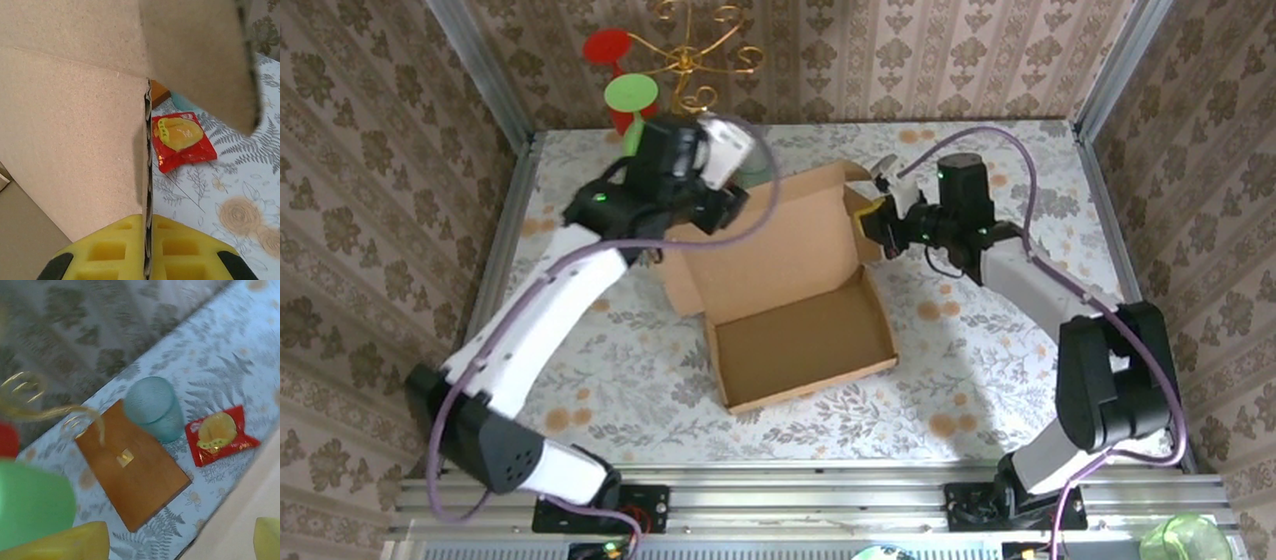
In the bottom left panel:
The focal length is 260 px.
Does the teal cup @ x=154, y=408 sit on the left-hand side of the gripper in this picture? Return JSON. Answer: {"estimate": true}
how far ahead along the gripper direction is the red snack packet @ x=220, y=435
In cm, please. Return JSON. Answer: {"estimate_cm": 27.9}
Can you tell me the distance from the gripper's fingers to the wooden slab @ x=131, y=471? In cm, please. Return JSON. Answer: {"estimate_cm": 33.3}
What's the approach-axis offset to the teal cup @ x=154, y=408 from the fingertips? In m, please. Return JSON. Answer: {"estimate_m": 0.264}
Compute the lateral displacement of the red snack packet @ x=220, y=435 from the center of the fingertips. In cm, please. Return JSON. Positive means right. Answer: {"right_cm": 6.3}
